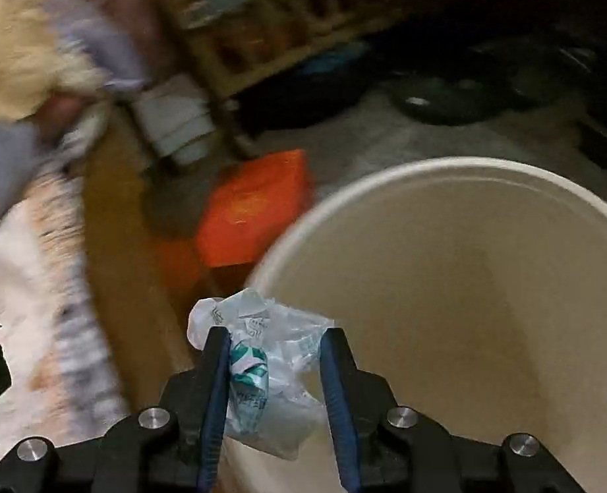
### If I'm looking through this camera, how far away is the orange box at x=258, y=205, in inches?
The camera is 32.9 in from the orange box at x=258, y=205.

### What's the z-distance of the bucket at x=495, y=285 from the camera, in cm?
I'd say 33.4 cm.

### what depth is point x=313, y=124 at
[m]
Point x=313, y=124 sits about 1.149 m away.

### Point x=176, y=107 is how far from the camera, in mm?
About 1081 mm from the camera.

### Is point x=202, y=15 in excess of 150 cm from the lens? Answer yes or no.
No

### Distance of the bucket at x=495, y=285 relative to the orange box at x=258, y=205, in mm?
About 579 mm, straight-line.

